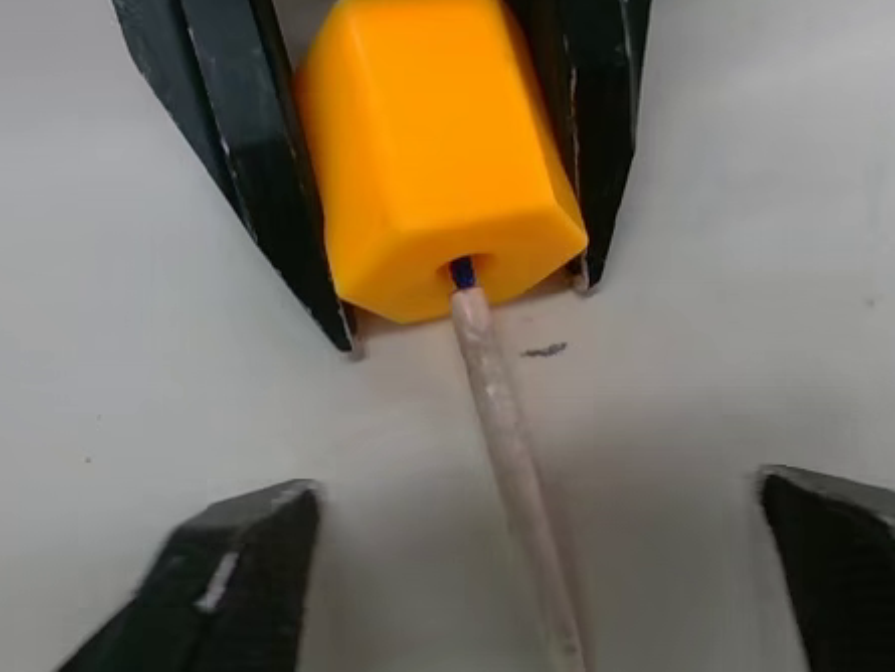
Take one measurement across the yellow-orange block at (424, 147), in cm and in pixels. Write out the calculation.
Actual size ≈ 2.7 cm
Edge pixels: (317, 174), (545, 118)
Apparent size = √((545 - 317)² + (174 - 118)²) = 235 px
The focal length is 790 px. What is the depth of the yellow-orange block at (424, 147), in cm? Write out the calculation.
Distance = focal length × actual size / apparent size = 790 × 2.7 / 235 = 9.1 cm
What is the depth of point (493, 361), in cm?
9.9
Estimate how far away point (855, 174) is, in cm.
11.2
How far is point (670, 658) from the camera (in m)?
0.098
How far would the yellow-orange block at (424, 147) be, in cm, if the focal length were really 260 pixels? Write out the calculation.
Distance = focal length × actual size / apparent size = 260 × 2.7 / 235 = 3.0 cm
